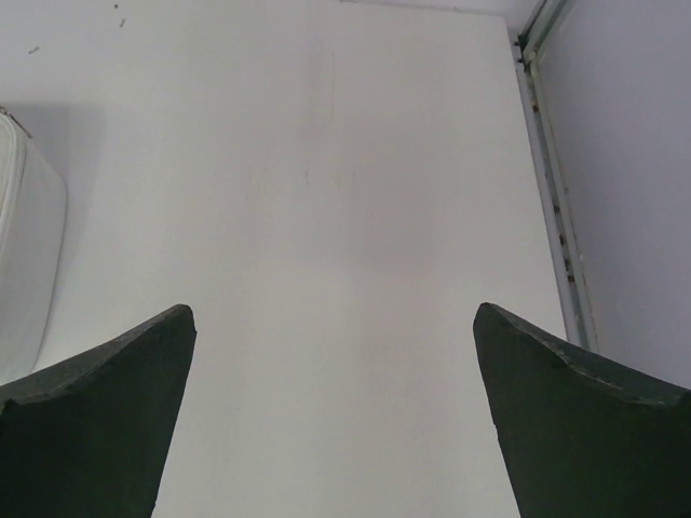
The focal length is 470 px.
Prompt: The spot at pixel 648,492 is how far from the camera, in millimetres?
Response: 68 millimetres.

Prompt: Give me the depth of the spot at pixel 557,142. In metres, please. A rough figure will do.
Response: 0.57 metres.

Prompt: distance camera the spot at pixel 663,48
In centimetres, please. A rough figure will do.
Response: 41 centimetres.

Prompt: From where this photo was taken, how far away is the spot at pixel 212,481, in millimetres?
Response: 352 millimetres.

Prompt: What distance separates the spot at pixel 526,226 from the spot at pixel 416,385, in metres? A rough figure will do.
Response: 0.21 metres.

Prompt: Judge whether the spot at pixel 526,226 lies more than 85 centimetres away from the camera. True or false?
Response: False.

